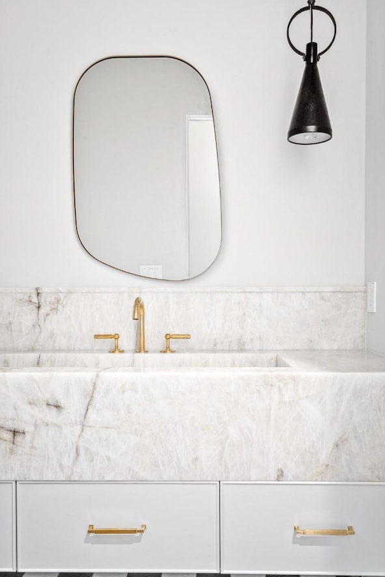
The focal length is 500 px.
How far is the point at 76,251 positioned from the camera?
206 cm

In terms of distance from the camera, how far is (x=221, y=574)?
1.53 meters

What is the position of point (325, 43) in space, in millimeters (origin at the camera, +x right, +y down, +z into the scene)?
(540, -991, 2028)

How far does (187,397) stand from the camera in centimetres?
139

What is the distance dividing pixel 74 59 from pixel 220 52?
23.6 inches

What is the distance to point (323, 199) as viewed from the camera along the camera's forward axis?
79.6 inches

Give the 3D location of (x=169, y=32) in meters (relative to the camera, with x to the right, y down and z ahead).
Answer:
(-0.09, -1.04, 2.05)

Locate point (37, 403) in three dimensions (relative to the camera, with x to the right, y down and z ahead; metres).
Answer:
(-0.44, 0.33, 1.41)

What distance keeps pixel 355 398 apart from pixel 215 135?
3.88 ft

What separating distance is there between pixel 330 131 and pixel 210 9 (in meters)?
0.78

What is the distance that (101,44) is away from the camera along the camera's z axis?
6.76 feet

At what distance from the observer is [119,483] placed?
55.8 inches

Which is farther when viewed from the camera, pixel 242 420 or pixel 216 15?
pixel 216 15

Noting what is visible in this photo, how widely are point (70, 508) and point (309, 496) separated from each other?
2.24 ft

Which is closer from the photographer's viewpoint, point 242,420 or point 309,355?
point 242,420

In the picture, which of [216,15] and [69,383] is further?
[216,15]

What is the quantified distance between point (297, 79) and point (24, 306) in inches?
56.7

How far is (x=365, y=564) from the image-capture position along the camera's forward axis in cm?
138

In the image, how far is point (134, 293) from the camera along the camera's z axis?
202cm

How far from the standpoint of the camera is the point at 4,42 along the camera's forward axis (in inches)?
81.5

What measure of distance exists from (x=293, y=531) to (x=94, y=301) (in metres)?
1.12
